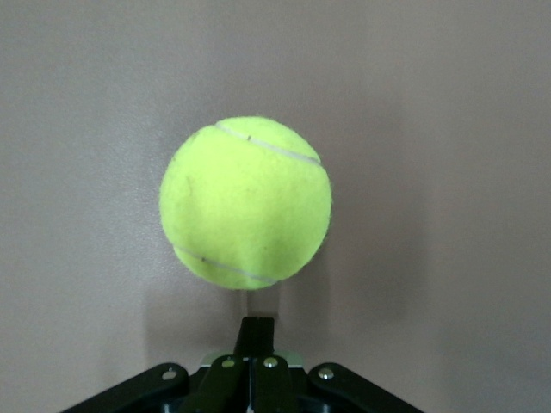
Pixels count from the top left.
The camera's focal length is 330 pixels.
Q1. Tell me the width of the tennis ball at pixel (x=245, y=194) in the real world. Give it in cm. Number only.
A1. 6.0

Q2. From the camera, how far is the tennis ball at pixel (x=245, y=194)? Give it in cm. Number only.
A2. 10.7

